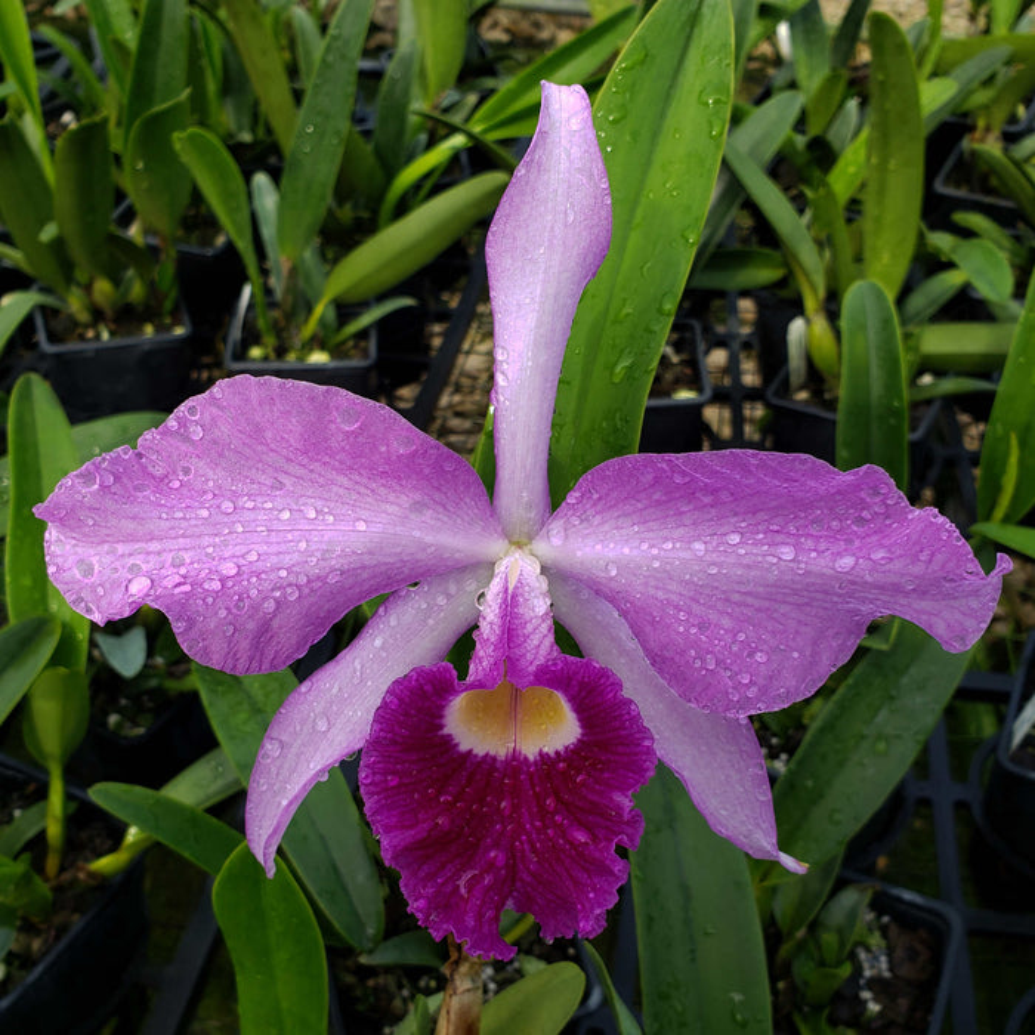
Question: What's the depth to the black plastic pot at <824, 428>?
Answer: about 83.0 cm

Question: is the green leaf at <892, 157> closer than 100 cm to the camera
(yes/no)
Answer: yes

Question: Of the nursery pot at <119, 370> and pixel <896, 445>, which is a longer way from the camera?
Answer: the nursery pot at <119, 370>

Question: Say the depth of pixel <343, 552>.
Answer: about 48.7 cm

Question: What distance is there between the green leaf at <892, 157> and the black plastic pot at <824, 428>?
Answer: about 14.3 cm

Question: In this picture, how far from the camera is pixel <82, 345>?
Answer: about 85.9 cm

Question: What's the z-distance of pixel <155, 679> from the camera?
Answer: about 75.9 cm

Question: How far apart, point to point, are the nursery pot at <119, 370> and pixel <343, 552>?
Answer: about 42.6 cm

